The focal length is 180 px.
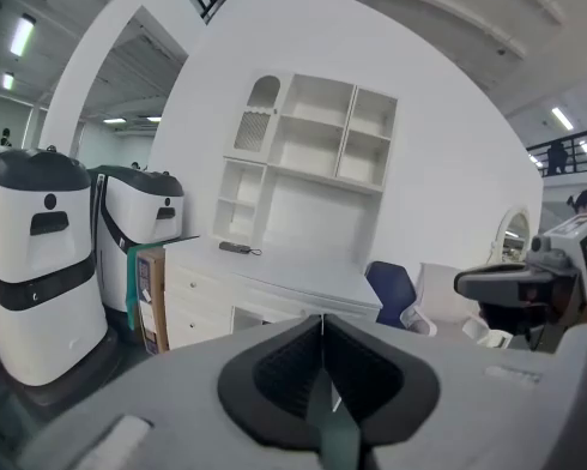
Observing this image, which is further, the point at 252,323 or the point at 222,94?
the point at 222,94

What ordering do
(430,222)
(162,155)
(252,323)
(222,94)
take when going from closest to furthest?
1. (252,323)
2. (430,222)
3. (222,94)
4. (162,155)

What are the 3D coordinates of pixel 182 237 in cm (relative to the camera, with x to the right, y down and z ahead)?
(-93.3, 3.2, 144.9)

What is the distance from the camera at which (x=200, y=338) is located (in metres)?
0.847

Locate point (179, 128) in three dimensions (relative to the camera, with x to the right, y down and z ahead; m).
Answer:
(-1.058, -0.920, 1.381)

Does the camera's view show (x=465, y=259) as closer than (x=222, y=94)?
Yes

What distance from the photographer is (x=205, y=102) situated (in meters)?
1.310

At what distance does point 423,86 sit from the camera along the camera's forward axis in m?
0.970

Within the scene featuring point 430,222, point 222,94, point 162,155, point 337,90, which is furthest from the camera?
point 162,155

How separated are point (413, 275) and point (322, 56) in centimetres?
193.0

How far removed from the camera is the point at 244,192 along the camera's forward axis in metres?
1.323

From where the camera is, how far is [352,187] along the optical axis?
105.9 cm

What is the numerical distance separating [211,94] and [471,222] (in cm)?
246.8

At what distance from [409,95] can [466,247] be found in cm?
134.5

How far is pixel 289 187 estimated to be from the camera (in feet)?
4.152

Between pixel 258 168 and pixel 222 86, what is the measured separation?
94.7cm

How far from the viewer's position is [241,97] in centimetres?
99.8

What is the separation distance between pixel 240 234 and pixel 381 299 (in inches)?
44.24

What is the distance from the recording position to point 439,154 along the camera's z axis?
102.9cm

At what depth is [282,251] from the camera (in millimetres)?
1188

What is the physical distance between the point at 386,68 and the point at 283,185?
1.302 m

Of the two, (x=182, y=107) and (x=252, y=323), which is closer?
(x=252, y=323)

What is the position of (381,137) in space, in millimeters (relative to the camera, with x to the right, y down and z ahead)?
(502, -578, 892)
